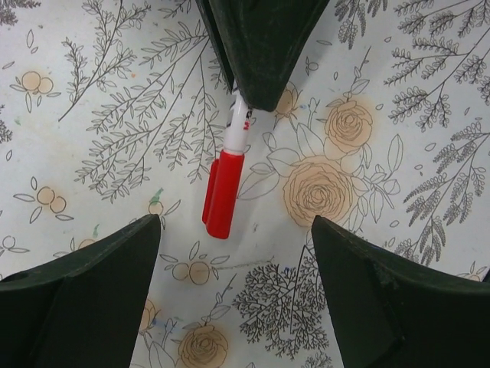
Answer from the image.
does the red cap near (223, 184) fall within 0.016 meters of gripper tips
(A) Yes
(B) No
(B)
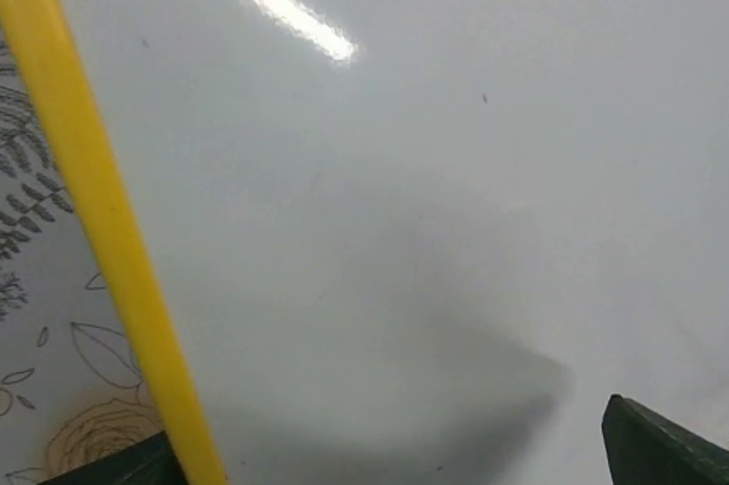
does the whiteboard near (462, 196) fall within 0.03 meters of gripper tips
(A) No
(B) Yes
(A)
